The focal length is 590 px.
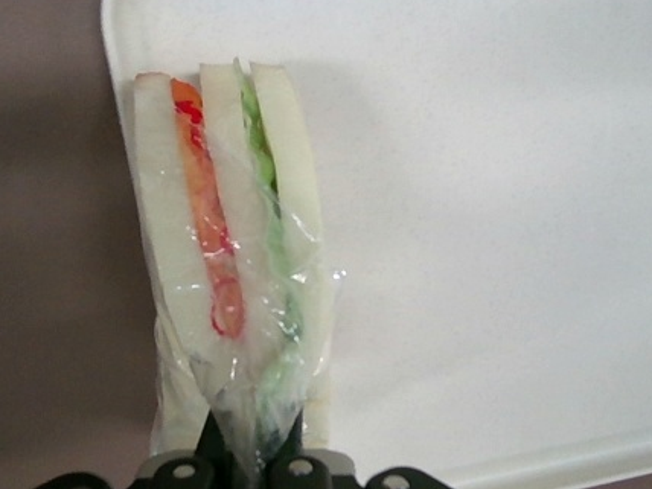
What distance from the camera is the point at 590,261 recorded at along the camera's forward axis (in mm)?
262

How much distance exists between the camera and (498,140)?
235mm

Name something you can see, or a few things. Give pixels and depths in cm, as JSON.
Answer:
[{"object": "sandwich", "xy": [230, 223], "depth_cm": 14.2}, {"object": "tray", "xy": [573, 162], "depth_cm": 24.4}]

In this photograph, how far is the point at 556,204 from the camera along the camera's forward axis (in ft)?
0.817

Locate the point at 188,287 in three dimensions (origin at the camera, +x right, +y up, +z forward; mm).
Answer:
(-32, -10, 138)

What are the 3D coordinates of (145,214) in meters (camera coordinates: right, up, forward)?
(-0.044, 0.007, 0.144)

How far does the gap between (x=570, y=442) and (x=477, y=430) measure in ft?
0.175

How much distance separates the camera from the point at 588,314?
0.892 ft

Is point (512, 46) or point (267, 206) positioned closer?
point (267, 206)

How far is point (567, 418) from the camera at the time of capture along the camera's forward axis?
29.2cm

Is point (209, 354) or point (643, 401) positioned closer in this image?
point (209, 354)

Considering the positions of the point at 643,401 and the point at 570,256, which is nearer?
the point at 570,256

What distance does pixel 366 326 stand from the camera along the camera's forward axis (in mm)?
253

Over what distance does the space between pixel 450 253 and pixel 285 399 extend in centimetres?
13.6

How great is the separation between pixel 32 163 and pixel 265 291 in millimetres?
122

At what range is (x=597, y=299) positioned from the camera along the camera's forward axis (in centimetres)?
27.0

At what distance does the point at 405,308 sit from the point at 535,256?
0.200 feet

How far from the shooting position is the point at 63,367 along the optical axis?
23.9 centimetres
